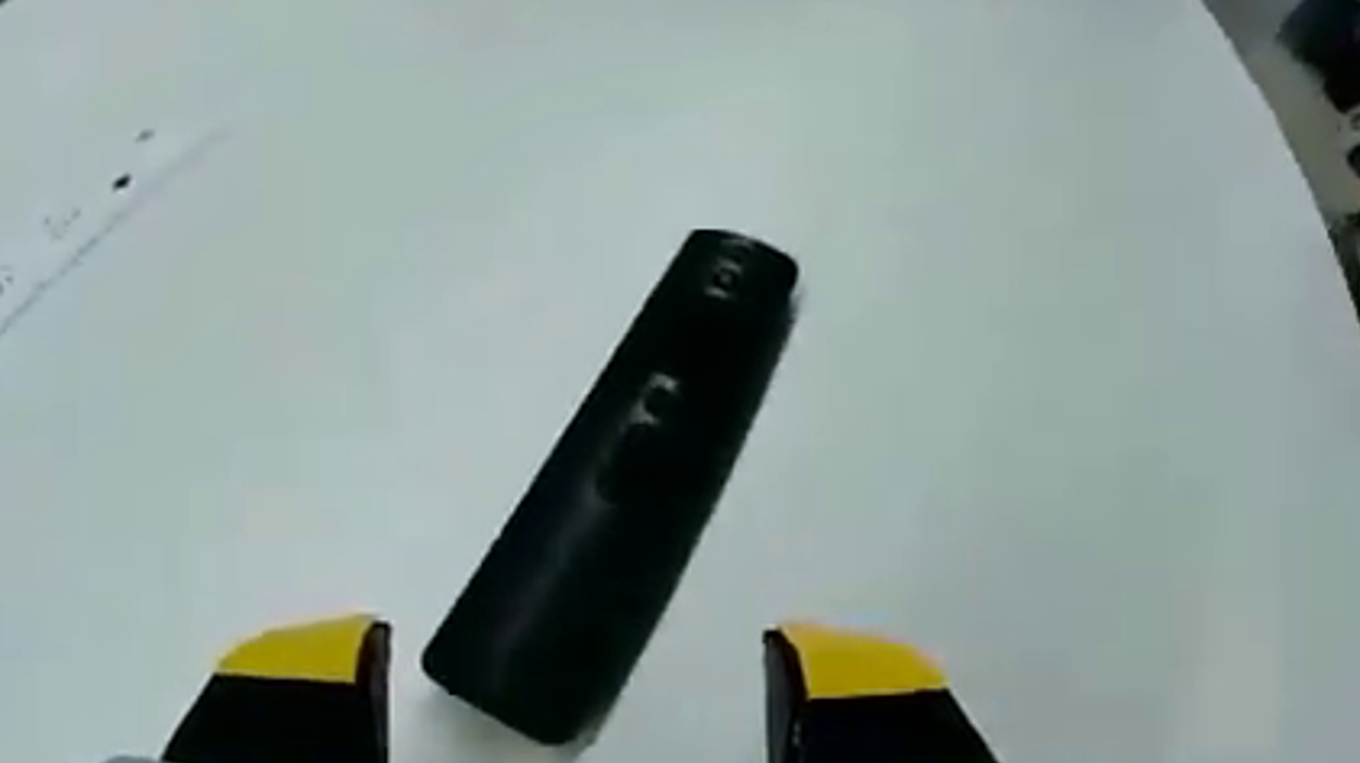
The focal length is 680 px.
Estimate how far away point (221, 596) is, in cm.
14.8
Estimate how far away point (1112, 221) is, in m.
0.237
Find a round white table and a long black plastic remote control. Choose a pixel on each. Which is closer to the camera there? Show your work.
Round white table: at (1070, 295), depth: about 21.1 cm
Long black plastic remote control: at (618, 480), depth: about 16.0 cm
Depths: 16.0 < 21.1
Closer to the camera: long black plastic remote control
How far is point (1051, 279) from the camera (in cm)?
21.6
